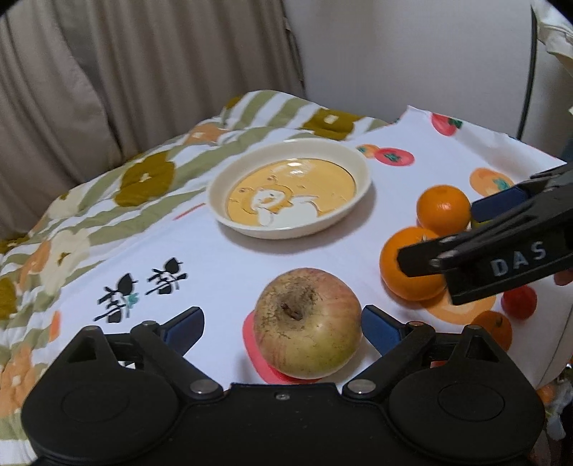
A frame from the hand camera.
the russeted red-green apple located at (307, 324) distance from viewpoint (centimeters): 15
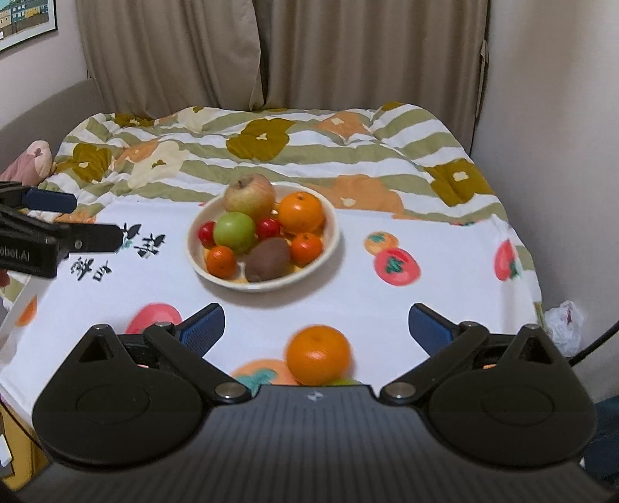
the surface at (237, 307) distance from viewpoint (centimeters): 31
